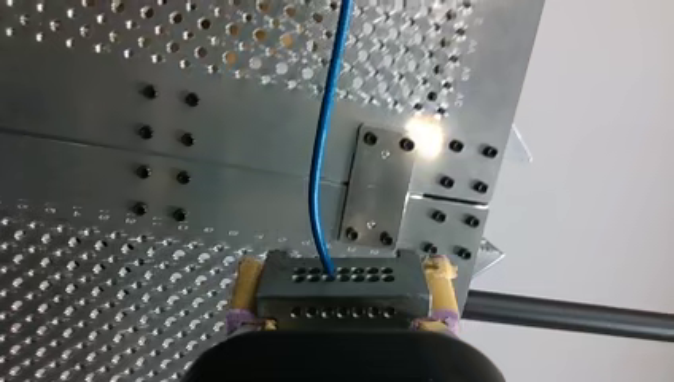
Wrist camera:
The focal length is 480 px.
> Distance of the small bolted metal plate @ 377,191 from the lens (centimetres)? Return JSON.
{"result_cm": 39.0}
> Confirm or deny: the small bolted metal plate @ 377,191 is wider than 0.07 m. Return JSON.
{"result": false}
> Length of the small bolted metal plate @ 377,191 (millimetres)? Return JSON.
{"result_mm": 96}
